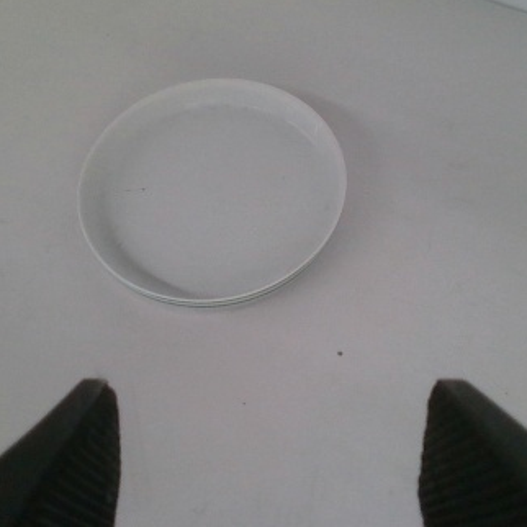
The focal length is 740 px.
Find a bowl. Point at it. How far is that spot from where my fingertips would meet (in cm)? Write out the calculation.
Where the fingertips would meet: pixel (274, 428), depth ≈ 11.9 cm
Bowl: pixel (211, 189), depth ≈ 53.3 cm
Forward = object depth - fingertip depth = 53.3 - 11.9 = 41.4 cm
Right of the fingertips ≈ -2.2 cm
Down from the fingertips ≈ -6.2 cm
Total distance = √(forward² + right² + down²) = √(41.4² + (-2.2)² + (-6.2)²) = 41.9 cm
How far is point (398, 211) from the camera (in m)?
0.516
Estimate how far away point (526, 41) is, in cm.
58.2
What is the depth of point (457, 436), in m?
0.102
